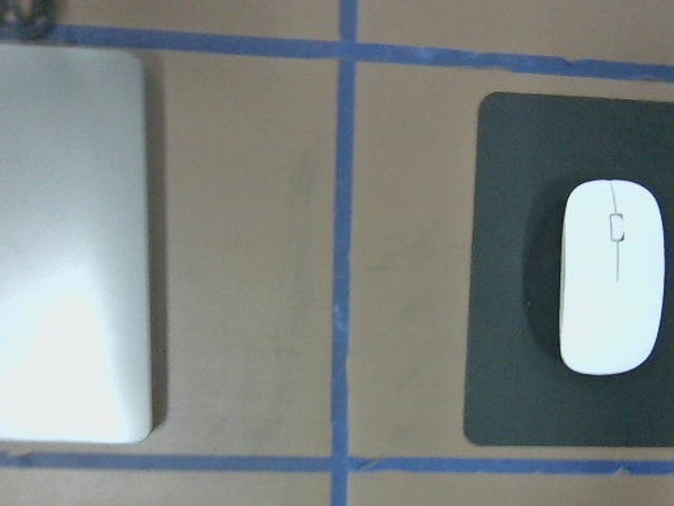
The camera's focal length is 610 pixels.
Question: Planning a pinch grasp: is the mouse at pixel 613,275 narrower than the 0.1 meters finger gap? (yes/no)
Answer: Yes

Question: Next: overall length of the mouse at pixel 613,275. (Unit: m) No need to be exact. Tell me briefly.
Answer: I'd guess 0.11 meters.

